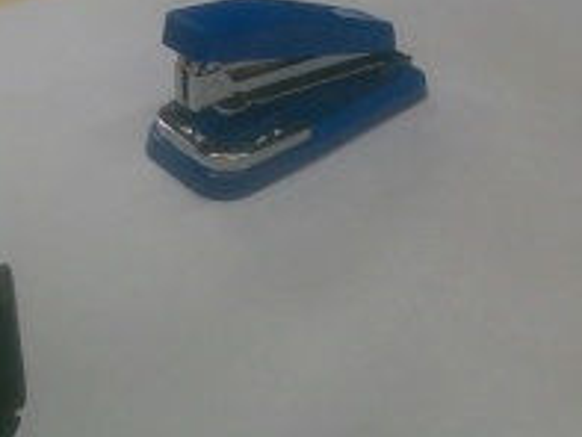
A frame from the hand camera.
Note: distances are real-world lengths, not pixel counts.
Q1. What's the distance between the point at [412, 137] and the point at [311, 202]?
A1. About 0.067 m

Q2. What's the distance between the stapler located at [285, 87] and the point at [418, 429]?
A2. About 0.147 m

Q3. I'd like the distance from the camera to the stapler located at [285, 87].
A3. About 0.263 m

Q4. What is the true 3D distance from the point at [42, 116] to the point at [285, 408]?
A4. About 0.186 m

